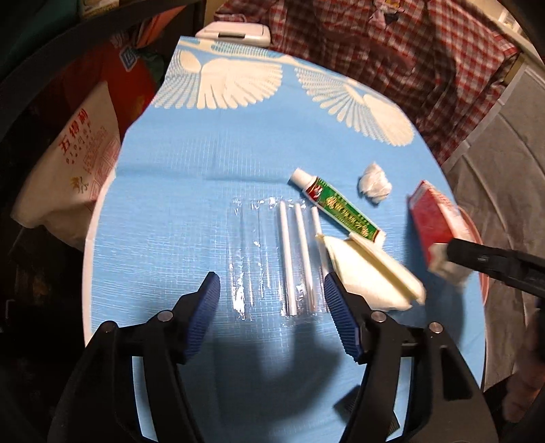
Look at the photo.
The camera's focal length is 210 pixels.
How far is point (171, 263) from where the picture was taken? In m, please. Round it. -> Depth: 0.13m.
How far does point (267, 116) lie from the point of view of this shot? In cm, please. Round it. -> It's 23cm away.
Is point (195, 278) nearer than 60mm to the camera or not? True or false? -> false
